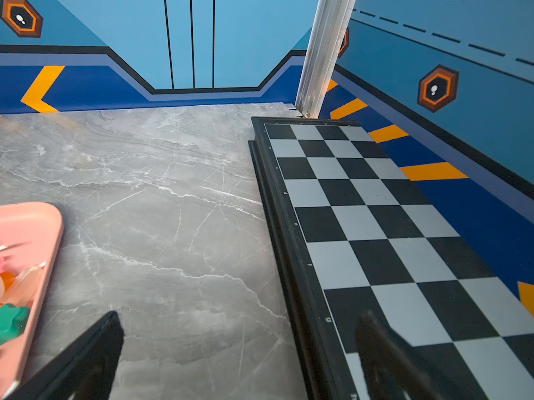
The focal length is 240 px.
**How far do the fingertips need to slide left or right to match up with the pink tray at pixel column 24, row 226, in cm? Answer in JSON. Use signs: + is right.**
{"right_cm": -19.4}

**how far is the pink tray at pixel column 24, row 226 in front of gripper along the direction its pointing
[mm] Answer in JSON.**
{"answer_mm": 112}

